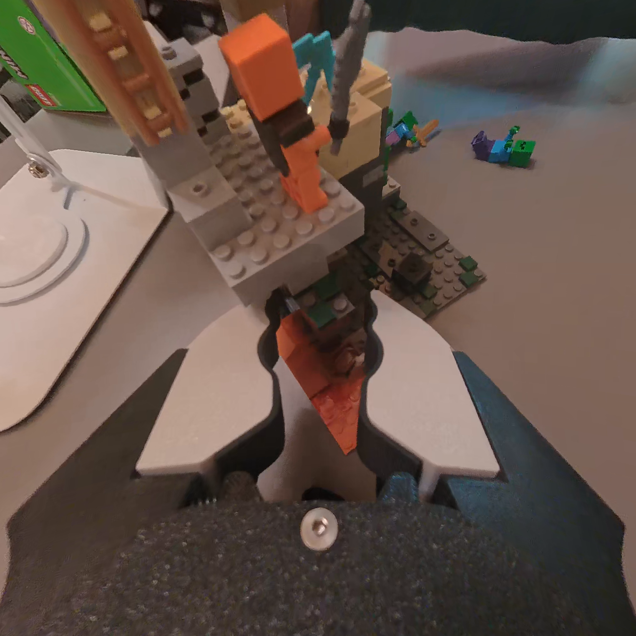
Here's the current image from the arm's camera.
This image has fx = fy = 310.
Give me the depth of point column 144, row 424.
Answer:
~7.0 cm
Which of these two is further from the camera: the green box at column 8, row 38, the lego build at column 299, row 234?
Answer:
the green box
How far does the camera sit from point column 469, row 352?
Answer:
~16.9 cm
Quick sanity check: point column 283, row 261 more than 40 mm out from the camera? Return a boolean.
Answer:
true
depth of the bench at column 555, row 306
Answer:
~17.4 cm
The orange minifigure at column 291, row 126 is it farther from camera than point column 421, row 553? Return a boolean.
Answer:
true
